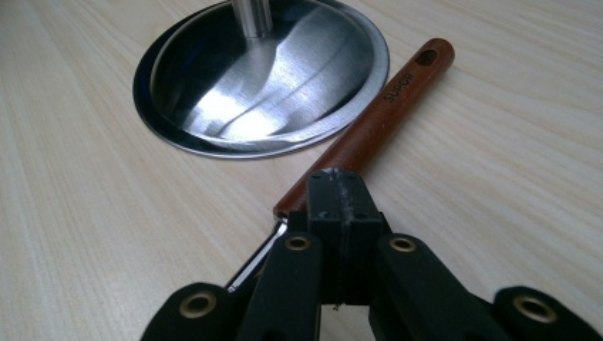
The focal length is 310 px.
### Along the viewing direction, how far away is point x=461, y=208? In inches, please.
4.8 in

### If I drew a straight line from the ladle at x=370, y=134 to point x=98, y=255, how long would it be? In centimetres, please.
11.7 cm

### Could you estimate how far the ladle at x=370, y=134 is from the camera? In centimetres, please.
11.5 cm

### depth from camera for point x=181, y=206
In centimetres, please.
13.2 cm

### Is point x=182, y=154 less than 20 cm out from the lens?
Yes

